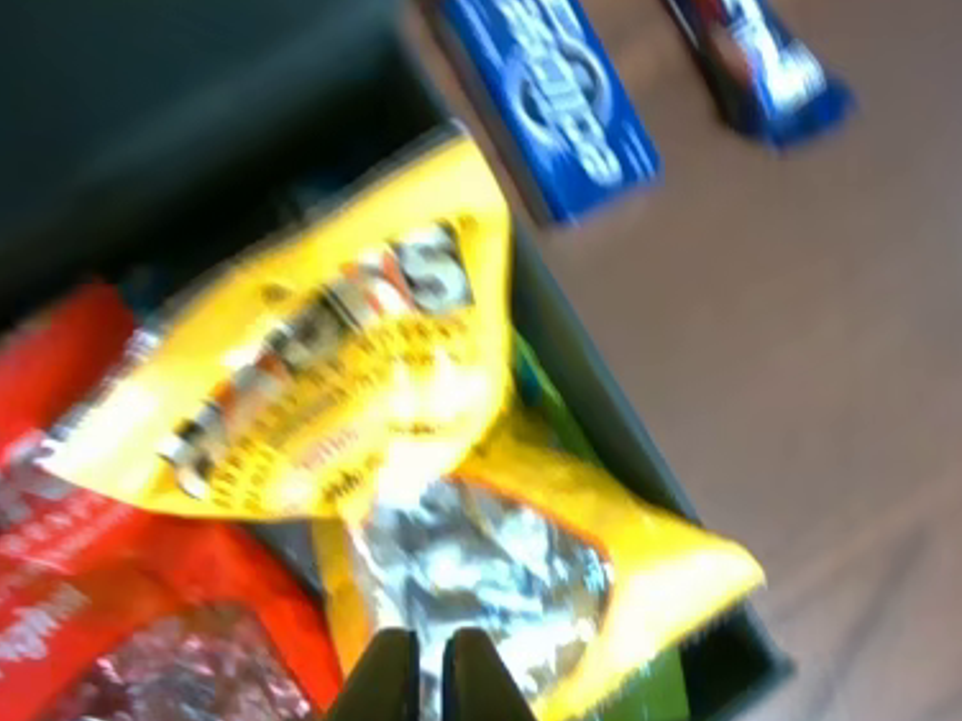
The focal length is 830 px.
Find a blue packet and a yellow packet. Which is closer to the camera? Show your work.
Blue packet: at (512, 16), depth ~ 24.1 cm
Yellow packet: at (321, 379), depth ~ 17.6 cm
Depths: 17.6 < 24.1
Closer to the camera: yellow packet
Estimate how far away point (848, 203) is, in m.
0.288
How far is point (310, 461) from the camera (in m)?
0.182
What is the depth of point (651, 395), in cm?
27.6
